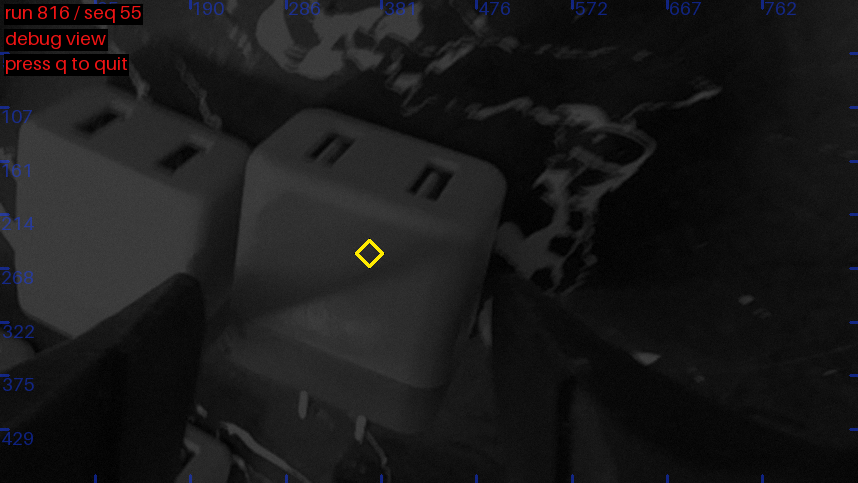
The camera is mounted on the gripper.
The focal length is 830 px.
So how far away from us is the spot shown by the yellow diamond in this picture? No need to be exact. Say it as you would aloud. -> Five inches
